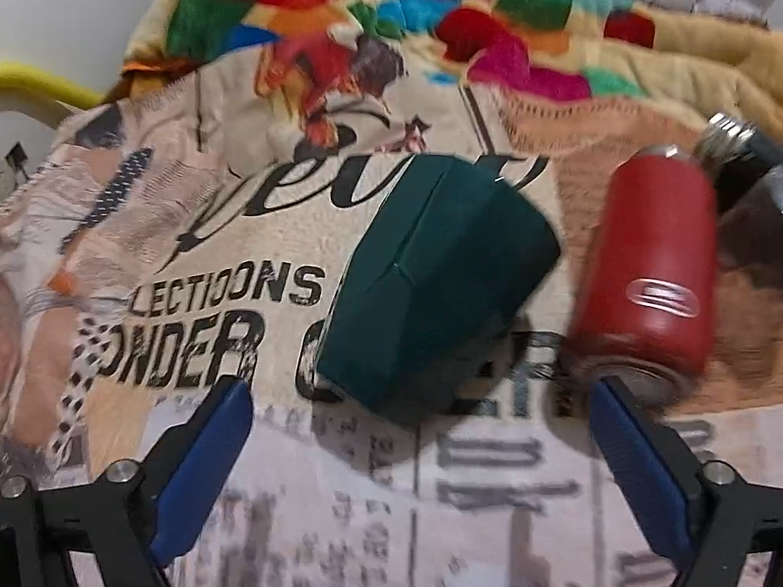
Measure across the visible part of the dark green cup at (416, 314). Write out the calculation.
Physical size ≈ 8.6 cm
Edge pixels: (359, 403), (504, 180)
Size in the image = sqrt((504 - 359)^2 + (403 - 180)^2) = 266 px
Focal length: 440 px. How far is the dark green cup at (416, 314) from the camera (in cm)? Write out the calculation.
Distance = focal length * physical size / size in the image = 440 * 8.6 / 266 = 14.2 cm
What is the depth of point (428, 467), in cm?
15.9
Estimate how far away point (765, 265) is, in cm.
15.4
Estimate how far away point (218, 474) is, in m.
0.08
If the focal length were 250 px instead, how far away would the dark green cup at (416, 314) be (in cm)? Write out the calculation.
Distance = focal length * physical size / size in the image = 250 * 8.6 / 266 = 8.1 cm
